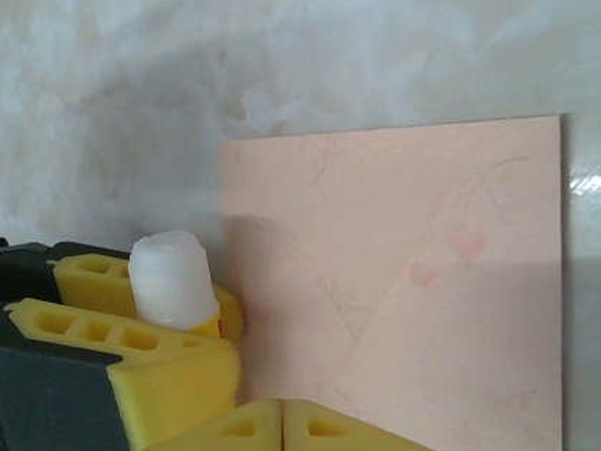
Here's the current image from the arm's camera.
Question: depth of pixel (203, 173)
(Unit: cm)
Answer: 20.2 cm

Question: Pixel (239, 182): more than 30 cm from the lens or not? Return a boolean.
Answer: false

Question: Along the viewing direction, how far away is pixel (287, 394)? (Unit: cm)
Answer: 18.7 cm

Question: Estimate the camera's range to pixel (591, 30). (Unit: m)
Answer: 0.117 m

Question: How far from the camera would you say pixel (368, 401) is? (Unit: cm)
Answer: 16.5 cm

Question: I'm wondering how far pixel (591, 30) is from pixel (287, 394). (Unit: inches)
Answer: 5.3 in

